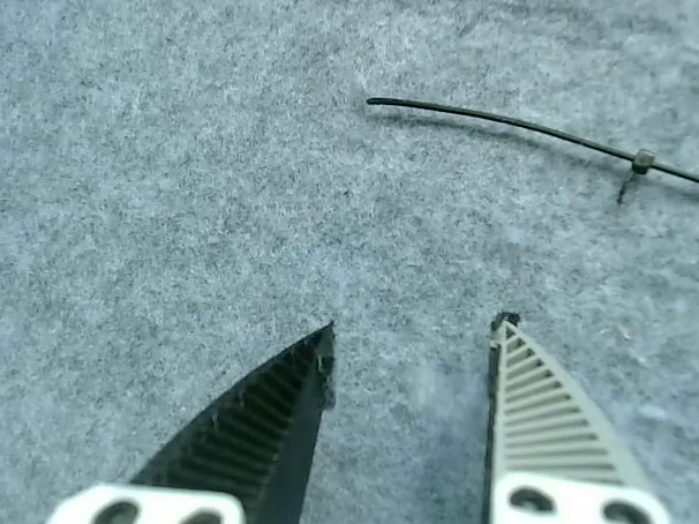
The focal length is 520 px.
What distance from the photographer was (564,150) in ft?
0.450

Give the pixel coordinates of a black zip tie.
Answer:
(527,127)

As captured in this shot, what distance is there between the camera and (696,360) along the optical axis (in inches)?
4.69

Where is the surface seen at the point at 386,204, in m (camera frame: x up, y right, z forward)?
(0.017, 0.011, 0.153)

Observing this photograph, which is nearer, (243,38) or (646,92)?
(646,92)

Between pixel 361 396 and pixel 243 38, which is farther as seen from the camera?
pixel 243 38

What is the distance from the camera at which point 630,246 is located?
0.419 ft

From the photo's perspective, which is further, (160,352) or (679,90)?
(160,352)

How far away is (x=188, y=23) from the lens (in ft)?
0.637

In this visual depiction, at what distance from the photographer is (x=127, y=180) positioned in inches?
7.61

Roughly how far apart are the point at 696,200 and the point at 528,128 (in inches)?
1.70

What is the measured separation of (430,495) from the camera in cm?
13.6

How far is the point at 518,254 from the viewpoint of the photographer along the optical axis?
137 millimetres

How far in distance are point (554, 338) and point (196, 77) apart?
0.148m

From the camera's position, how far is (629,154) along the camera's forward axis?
0.417 feet

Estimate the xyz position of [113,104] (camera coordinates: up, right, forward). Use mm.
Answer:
(60, -90, 202)

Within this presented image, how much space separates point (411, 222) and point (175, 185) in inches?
3.45
